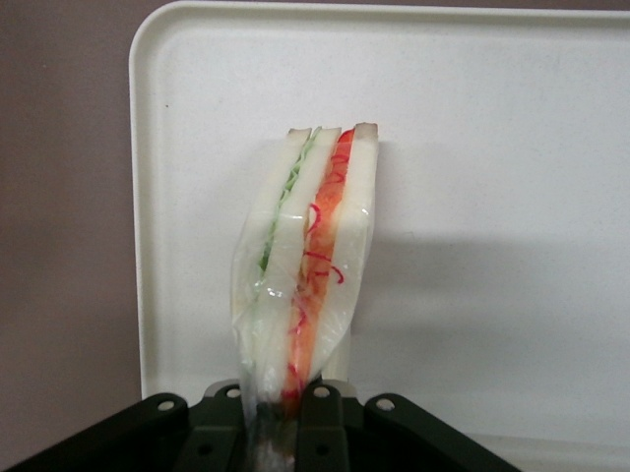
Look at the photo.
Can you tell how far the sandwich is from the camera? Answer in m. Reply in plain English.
Depth: 0.145 meters.
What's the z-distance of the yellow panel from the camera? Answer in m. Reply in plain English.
No yellow panel in view, so I can't say.
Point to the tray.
(493, 148)
